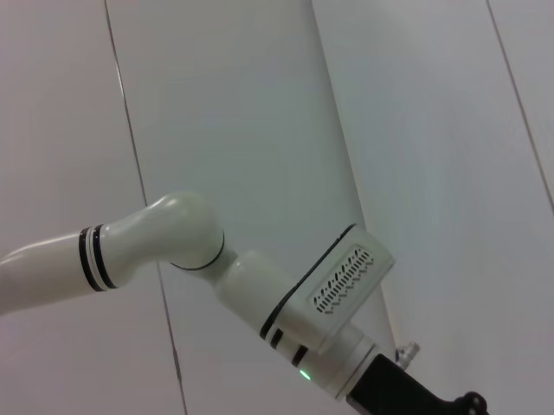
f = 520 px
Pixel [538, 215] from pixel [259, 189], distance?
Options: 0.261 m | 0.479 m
0.479 m
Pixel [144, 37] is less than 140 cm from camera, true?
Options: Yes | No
Yes
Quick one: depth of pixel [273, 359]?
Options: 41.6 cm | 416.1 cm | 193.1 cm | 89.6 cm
89.6 cm
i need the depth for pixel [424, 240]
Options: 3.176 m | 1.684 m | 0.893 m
0.893 m
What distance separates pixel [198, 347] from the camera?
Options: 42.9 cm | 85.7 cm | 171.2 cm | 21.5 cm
85.7 cm
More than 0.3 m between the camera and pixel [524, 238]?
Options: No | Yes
Yes
